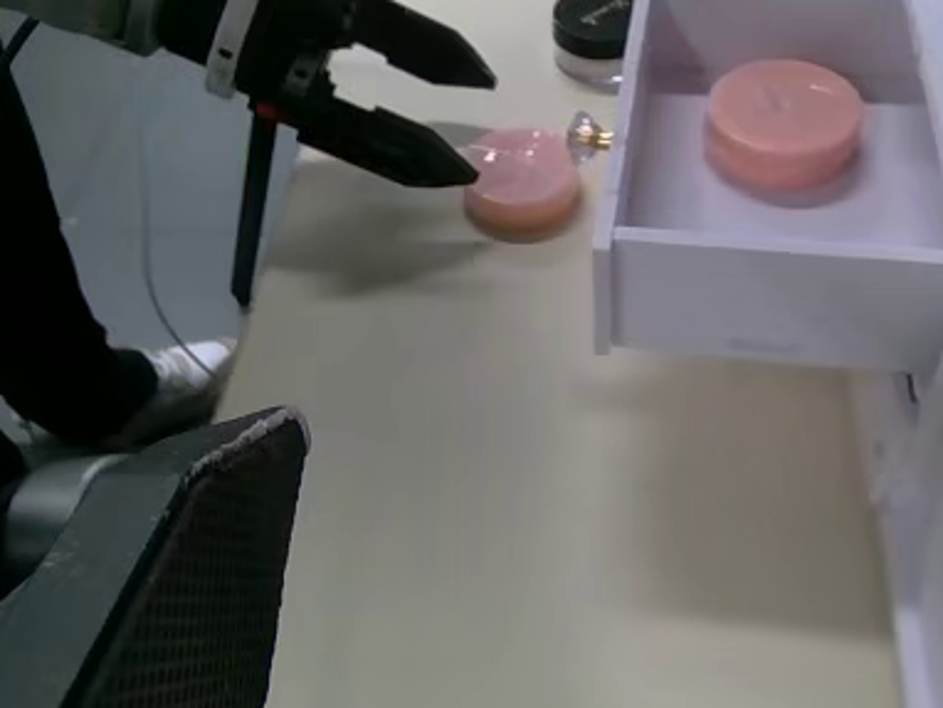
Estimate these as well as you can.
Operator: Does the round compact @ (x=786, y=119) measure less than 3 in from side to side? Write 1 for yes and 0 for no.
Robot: 1
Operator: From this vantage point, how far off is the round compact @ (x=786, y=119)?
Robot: Roughly 12.5 in
